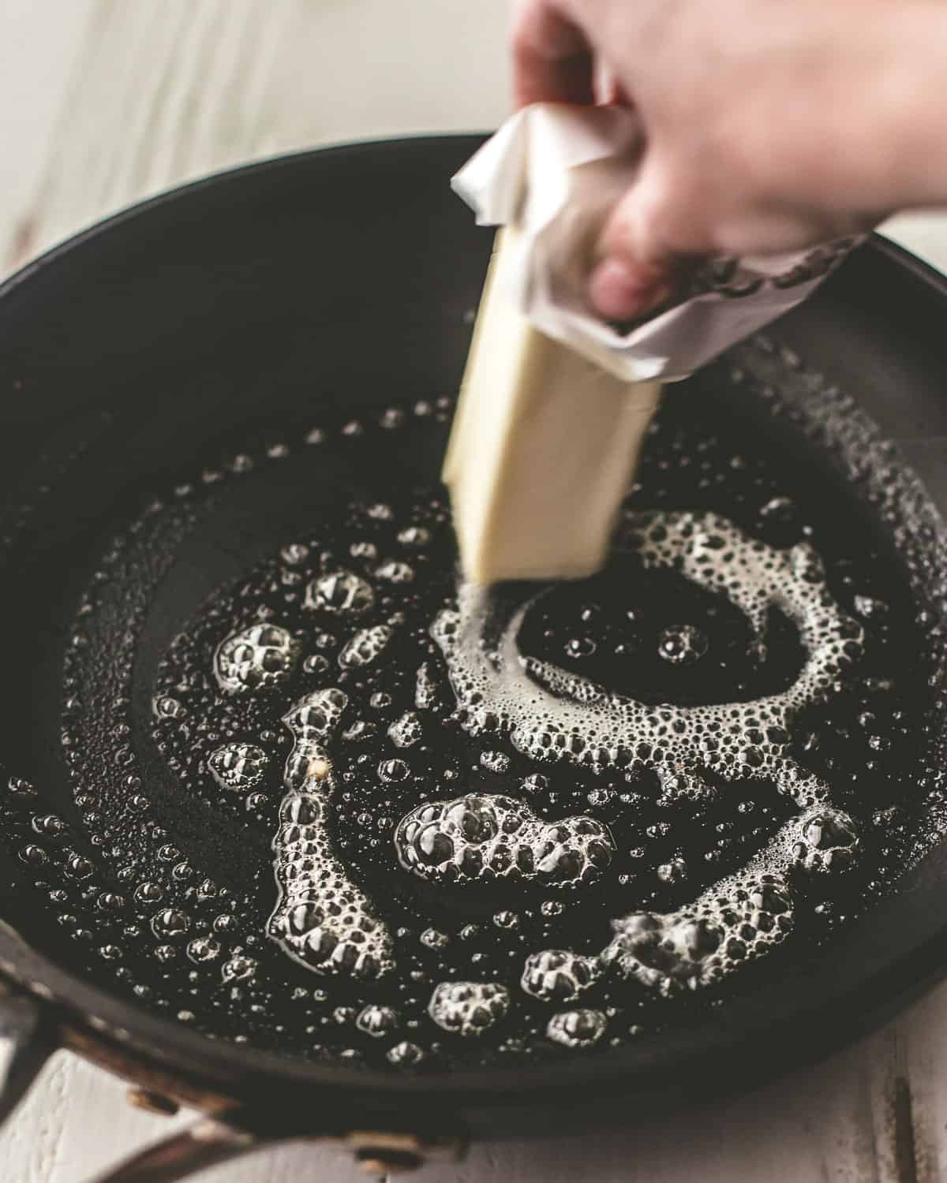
- depth of the white paper wrapper seen at (570, 220) (centimetres): 41.2
- the pale yellow butter seen at (537, 449) distance to camera (centimetres): 46.3
- estimated depth of the stick of butter seen at (568, 355) (centimetres): 44.5
